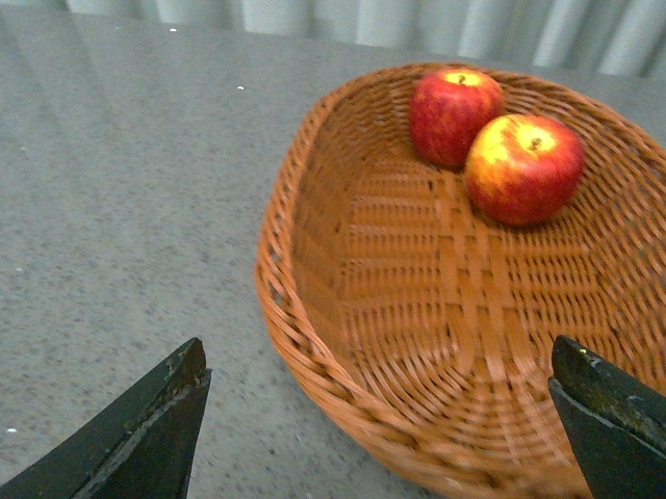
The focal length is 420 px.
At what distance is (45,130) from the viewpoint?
1.298ft

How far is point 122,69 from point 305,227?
0.428m

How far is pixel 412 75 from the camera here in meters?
0.349

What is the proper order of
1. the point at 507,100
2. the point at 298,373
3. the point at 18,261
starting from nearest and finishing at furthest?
the point at 298,373
the point at 18,261
the point at 507,100

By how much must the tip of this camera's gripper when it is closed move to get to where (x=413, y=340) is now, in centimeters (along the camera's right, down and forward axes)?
(3.5, 2.4, 12.2)

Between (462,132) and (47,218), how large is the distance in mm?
310

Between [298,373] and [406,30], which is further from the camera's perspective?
[406,30]

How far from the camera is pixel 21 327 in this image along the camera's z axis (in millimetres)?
236

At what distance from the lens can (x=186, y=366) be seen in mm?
86

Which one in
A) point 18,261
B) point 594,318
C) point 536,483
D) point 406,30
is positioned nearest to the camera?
point 536,483

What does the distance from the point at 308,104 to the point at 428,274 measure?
266 millimetres

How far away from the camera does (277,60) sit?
0.532 meters

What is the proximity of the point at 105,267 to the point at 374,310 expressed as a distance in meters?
0.178

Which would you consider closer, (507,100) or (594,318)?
(594,318)

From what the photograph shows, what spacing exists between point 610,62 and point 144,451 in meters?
0.682

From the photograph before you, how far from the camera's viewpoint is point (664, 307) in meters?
0.222

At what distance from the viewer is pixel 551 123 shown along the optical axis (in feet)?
0.875

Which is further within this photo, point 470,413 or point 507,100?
point 507,100

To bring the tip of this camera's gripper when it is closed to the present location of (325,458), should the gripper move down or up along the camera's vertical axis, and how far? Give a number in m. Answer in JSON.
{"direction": "down", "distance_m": 0.071}

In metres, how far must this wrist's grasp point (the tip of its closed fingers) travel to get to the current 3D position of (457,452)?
0.059

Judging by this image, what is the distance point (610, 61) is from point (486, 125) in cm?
39.3

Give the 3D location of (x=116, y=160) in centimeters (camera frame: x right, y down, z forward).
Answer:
(-19.0, -8.4, 36.2)

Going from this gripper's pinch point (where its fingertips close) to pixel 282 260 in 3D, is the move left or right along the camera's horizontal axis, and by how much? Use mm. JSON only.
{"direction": "left", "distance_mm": 31}

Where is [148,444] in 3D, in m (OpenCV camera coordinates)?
(-0.032, 0.033, 0.072)

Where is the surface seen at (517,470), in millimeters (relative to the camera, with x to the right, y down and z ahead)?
(58, 67, 129)

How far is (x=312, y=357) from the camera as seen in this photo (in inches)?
6.02

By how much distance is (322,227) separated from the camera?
25.3cm
